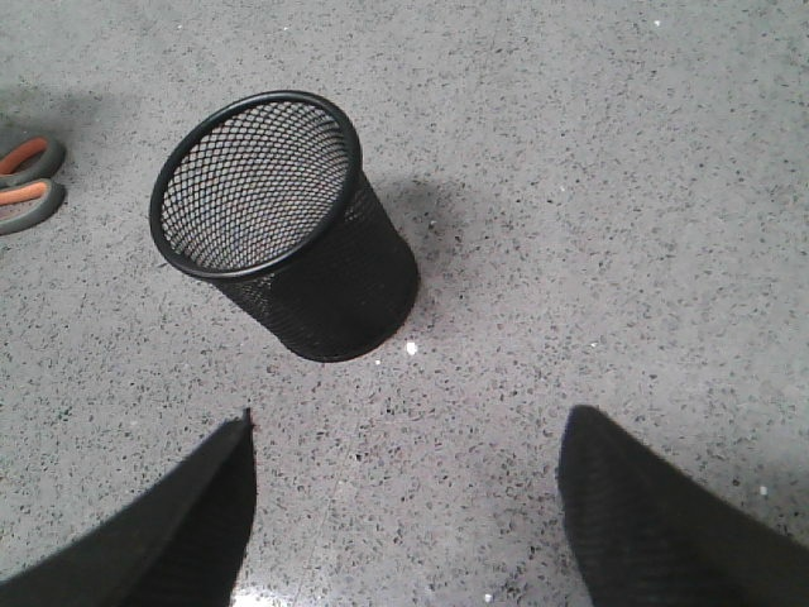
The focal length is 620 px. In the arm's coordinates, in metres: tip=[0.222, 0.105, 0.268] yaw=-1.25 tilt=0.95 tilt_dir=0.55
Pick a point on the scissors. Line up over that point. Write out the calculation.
Scissors: at (32, 158)
Where the gripper would land: (532, 565)
Offset right in the image ≈ -0.317 m
Offset up in the image ≈ 0.287 m
Image right, in the arm's axes = (cos(yaw), sin(yaw)) = (cos(-1.25), sin(-1.25)) = (0.315, -0.949)
Image up, in the arm's axes = (-sin(yaw), cos(yaw)) = (0.949, 0.315)
Move = offset right · image right + offset up · image up = -0.317 · (0.315, -0.949) + 0.287 · (0.949, 0.315) = (0.173, 0.391) m
New position = tip + move = (0.222, 0.105) + (0.173, 0.391) = (0.395, 0.496) m
Distance to move = √(0.173² + 0.391²) = 0.428 m
Lined up before the move (within 0.02 m)? 0.428 ≥ 0.02, so no
